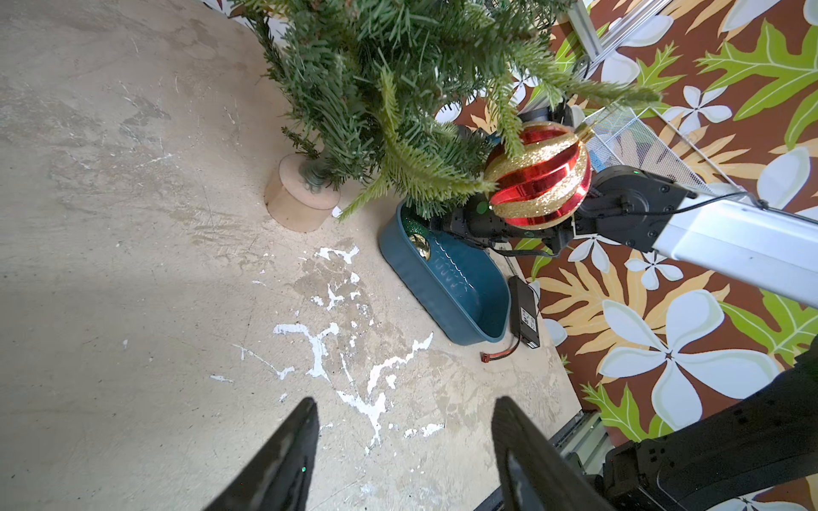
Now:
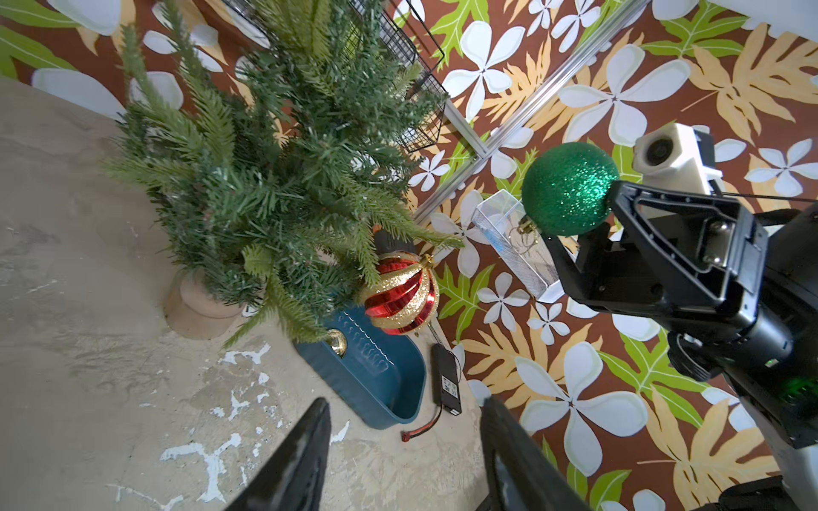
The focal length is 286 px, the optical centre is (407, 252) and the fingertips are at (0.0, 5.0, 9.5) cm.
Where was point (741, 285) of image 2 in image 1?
out of view
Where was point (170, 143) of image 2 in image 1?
out of view
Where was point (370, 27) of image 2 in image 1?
out of view
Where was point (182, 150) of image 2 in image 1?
out of view
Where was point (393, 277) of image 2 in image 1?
[541, 149]
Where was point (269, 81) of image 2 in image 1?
out of view
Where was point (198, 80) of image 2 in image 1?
out of view
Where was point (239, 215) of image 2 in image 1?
[368, 36]
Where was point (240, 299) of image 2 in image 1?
[354, 169]
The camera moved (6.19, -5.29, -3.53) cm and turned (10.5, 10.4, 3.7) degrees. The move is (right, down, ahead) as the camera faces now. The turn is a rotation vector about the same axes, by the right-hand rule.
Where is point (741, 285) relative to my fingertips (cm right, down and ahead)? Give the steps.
Same point in image 1: out of view, so can't triangulate
Depth ≈ 16.4 cm
Right of the camera ≈ 19.2 cm
Down from the camera ≈ 1.7 cm
From the fingertips = (right, down, depth) - fingertips = (19.2, 1.7, 16.4) - (0.0, 5.0, 9.5) = (19.2, -3.3, 6.9) cm
Is that point where the fingertips would close? no
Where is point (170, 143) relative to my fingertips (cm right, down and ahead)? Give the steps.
Same point in image 1: out of view, so can't triangulate
Depth ≈ 21.5 cm
Right of the camera ≈ -17.9 cm
Down from the camera ≈ -7.7 cm
From the fingertips = (right, down, depth) - fingertips = (-17.9, -7.7, 21.5) - (0.0, 5.0, 9.5) = (-17.9, -12.7, 12.0) cm
Is that point where the fingertips would close? no
